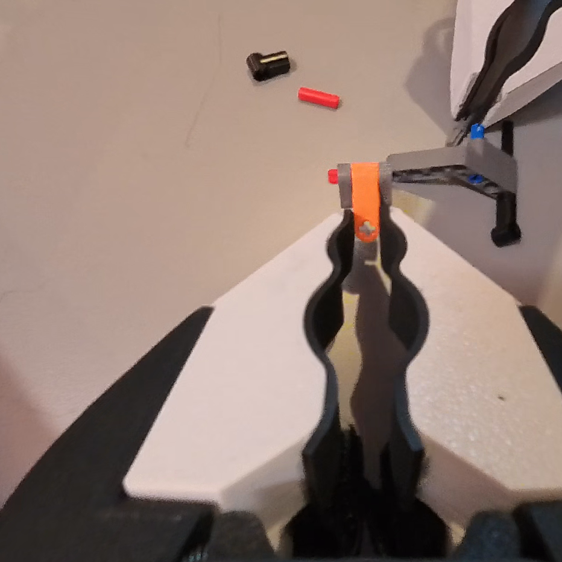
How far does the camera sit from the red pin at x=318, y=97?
18.8 cm

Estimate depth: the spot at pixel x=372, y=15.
20.6 cm

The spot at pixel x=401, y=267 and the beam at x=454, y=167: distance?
8.1 cm

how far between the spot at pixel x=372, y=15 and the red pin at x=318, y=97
5.5 cm

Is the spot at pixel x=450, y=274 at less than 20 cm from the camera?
yes

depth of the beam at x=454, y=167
16.4 cm

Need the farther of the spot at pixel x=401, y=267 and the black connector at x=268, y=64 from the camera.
the black connector at x=268, y=64

